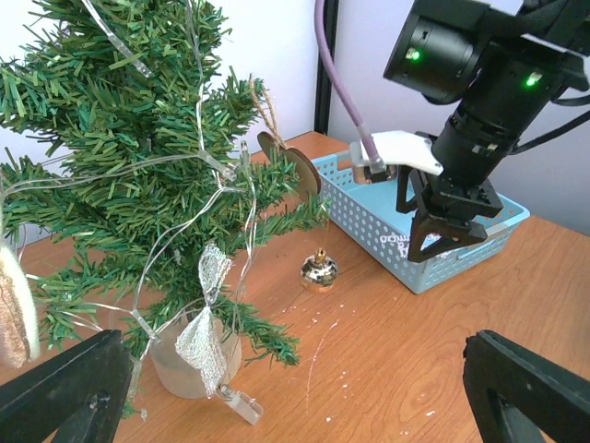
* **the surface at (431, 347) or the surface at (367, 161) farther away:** the surface at (431, 347)
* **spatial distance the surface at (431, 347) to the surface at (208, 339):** 290 millimeters
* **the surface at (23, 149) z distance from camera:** 534 millimeters
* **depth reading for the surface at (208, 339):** 265 millimeters
